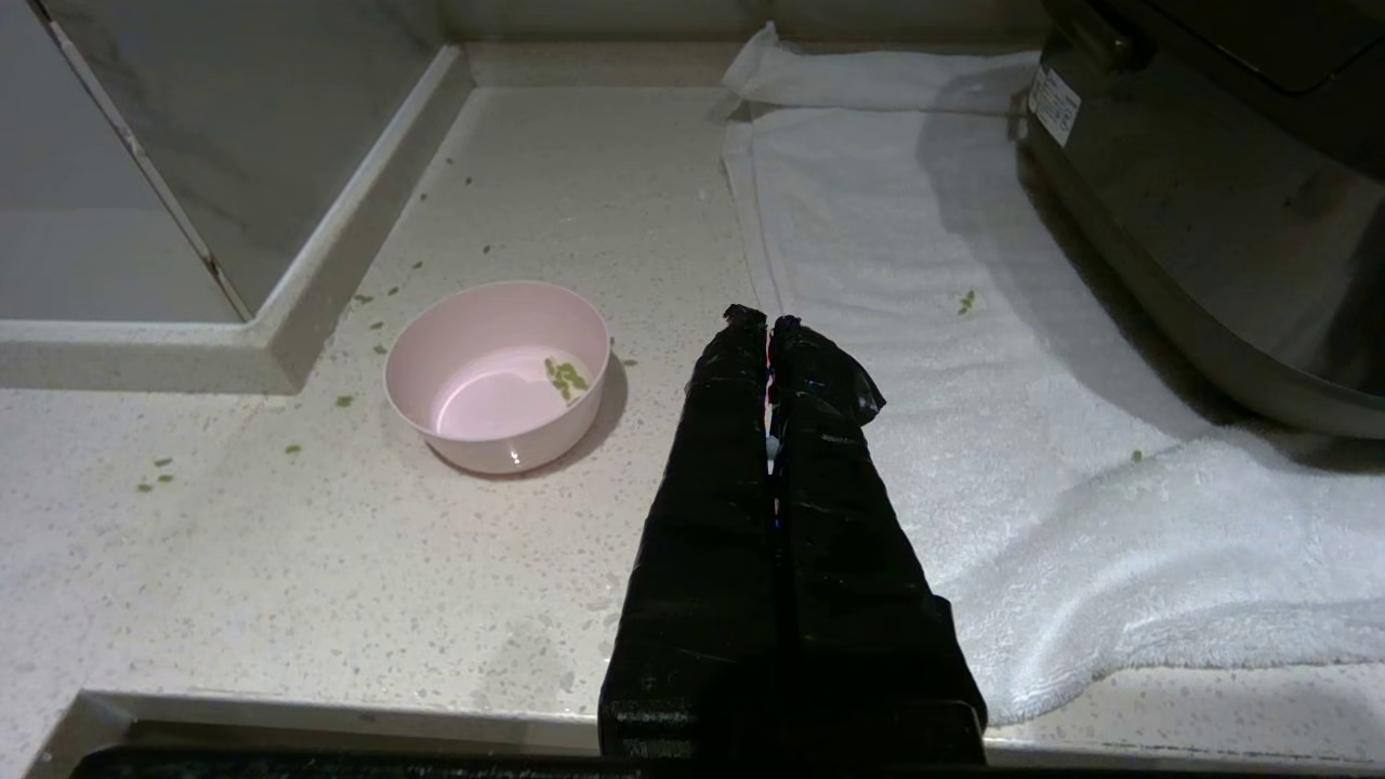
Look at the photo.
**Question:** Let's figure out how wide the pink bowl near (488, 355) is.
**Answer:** 11.6 cm

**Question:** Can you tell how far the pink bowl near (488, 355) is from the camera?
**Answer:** 42.0 cm

